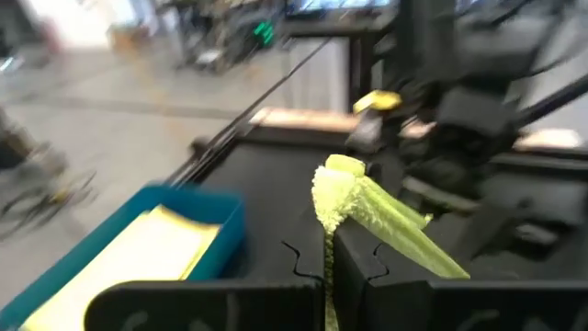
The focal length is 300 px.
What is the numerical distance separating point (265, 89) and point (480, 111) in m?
3.60

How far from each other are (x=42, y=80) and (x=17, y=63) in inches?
22.55

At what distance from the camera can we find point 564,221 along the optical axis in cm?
43.6

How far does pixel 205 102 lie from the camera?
351.5cm

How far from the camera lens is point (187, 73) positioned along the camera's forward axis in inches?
181.76

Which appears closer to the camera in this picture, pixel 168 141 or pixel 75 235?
pixel 75 235

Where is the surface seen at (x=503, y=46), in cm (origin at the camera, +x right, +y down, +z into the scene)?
(17.6, -10.4, 25.0)

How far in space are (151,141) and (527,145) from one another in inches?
114.92

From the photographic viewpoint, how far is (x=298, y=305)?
0.04 metres

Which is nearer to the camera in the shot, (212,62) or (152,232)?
(152,232)

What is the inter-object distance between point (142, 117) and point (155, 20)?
293.5 cm

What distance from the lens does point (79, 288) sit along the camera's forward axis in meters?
0.38

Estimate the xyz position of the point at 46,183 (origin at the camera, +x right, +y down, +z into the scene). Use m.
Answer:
(-2.024, 0.120, 2.382)

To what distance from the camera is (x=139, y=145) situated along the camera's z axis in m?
2.78

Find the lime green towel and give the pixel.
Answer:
(333,207)

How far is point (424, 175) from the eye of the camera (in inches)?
10.37

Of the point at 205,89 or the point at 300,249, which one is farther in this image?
the point at 205,89

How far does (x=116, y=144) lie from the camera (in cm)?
284.5
